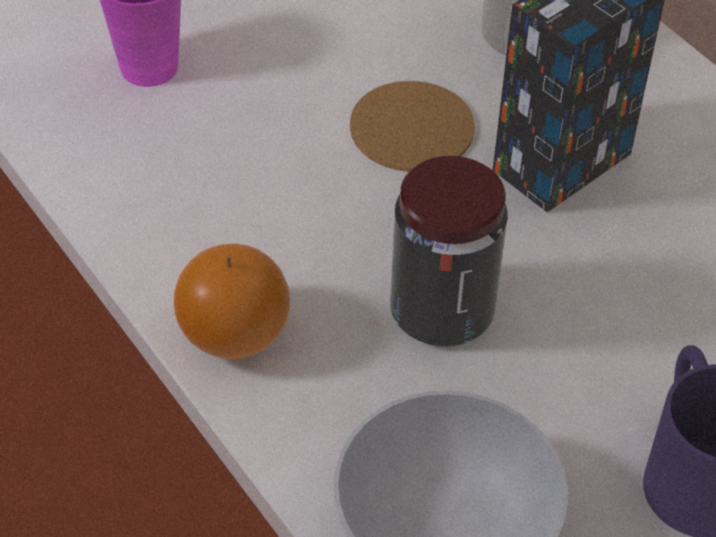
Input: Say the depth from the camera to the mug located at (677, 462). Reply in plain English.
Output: Roughly 926 millimeters from the viewpoint.
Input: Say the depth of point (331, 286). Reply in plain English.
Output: Roughly 1096 millimeters from the viewpoint.
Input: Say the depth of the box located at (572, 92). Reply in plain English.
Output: Roughly 1056 millimeters from the viewpoint.
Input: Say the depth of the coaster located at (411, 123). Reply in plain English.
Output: Roughly 1200 millimeters from the viewpoint.
